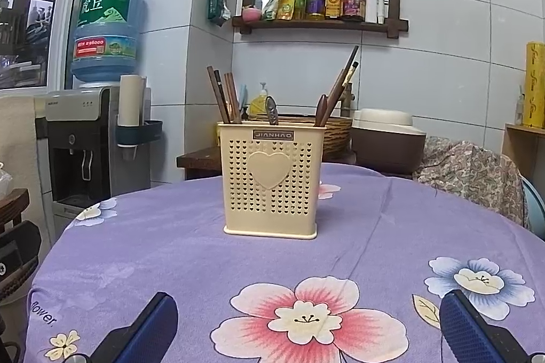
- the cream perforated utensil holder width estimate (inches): 5.1
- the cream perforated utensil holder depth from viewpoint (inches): 16.8
